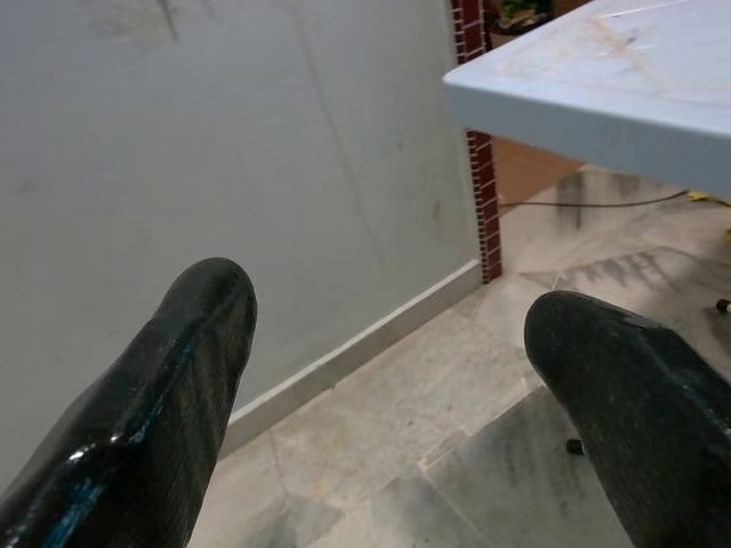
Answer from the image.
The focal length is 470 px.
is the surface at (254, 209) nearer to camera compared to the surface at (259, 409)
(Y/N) Y
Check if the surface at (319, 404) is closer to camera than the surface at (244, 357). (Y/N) N
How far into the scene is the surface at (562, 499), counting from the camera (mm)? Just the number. 820
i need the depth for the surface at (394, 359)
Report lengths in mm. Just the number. 1133
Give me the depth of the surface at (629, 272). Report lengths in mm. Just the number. 1157
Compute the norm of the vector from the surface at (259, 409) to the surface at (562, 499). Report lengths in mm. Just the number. 630
